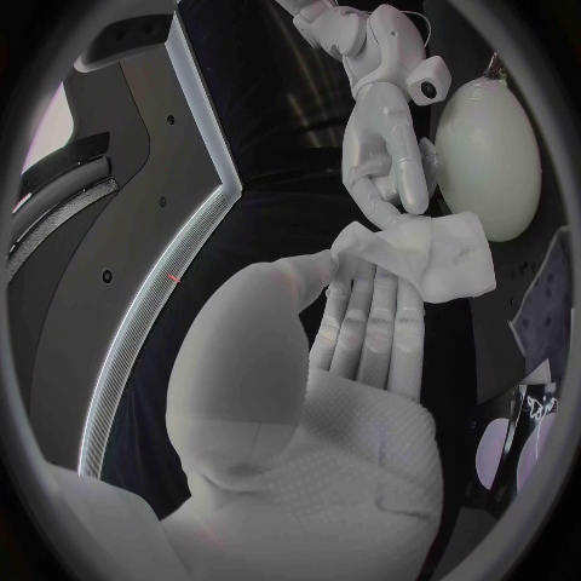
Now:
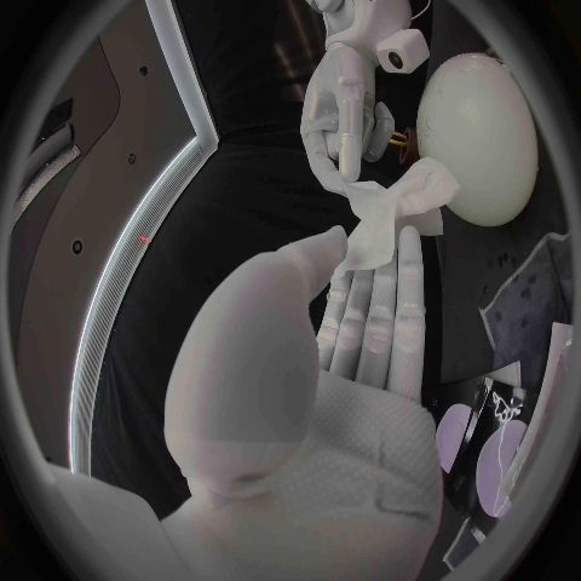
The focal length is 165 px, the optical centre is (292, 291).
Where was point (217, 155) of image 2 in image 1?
[241, 202]
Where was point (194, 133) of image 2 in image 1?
[219, 181]
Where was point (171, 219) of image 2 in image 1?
[199, 261]
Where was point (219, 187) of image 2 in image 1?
[245, 232]
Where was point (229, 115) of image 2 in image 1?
[251, 164]
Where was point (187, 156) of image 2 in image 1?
[213, 202]
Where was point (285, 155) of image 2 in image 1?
[306, 200]
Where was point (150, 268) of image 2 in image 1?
[178, 306]
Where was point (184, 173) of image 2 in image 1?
[211, 218]
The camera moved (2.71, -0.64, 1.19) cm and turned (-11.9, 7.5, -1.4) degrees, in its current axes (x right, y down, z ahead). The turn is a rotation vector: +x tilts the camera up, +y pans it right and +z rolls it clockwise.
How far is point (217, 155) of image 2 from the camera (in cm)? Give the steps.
In image 1: (241, 202)
Lens distortion: too large to triangulate
Depth by eye ≈ 112.7 cm
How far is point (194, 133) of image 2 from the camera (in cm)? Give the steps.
In image 1: (219, 181)
Lens distortion: too large to triangulate
Depth by eye ≈ 94.5 cm
